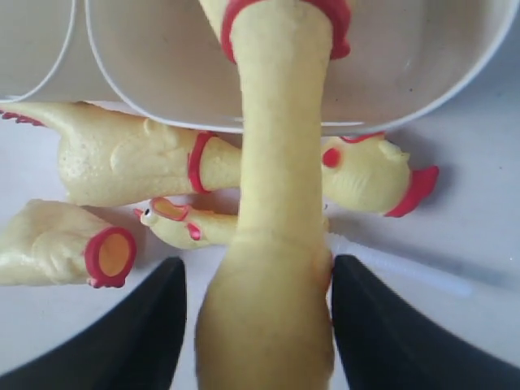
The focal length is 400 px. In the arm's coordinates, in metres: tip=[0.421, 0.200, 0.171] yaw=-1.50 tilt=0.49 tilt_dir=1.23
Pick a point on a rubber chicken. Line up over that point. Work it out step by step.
Rubber chicken: at (369, 178)
Going straight down, the gripper lands at: (256, 284)
Error right in the picture: about 0.006 m
Error up in the picture: about 0.011 m
Picture right, in the arm's axes = (cos(yaw), sin(yaw)) = (cos(-1.50), sin(-1.50)) = (0.071, -0.997)
Picture up, in the arm's axes = (-sin(yaw), cos(yaw)) = (0.997, 0.071)
Move = error right * picture right + error up * picture up = 0.006 * (0.071, -0.997) + 0.011 * (0.997, 0.071) = (0.011, -0.005) m
Target = tip + move = (0.421, 0.200) + (0.011, -0.005) = (0.432, 0.195) m
Distance to move = sqrt(0.011^2 + (-0.005)^2) = 0.012 m
Lined up before moving (within 0.02 m)? 0.012 < 0.02, so yes
